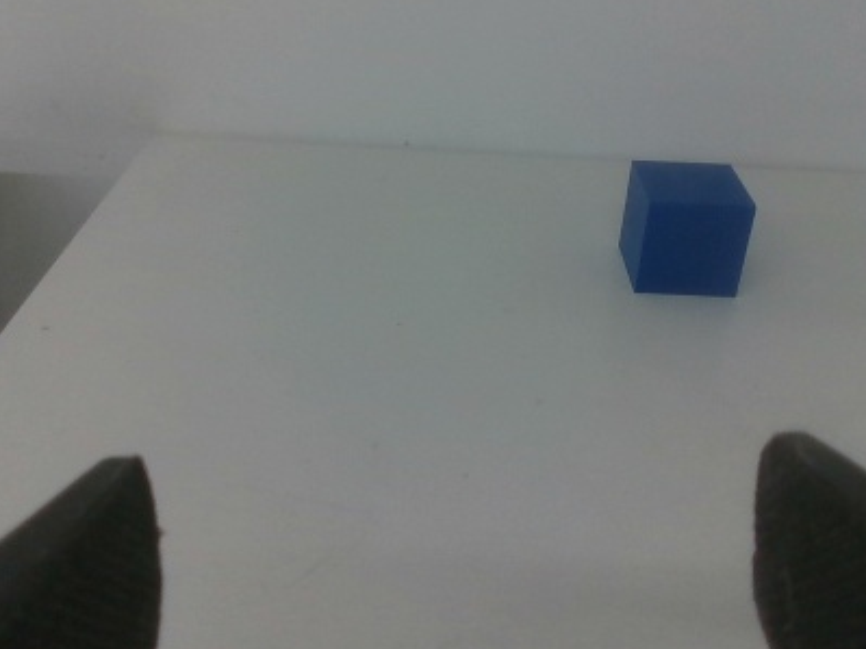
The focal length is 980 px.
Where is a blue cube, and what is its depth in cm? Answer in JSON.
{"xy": [686, 213], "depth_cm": 46.3}
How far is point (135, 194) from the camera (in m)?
0.579
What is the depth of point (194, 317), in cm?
46.2
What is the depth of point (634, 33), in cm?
59.7
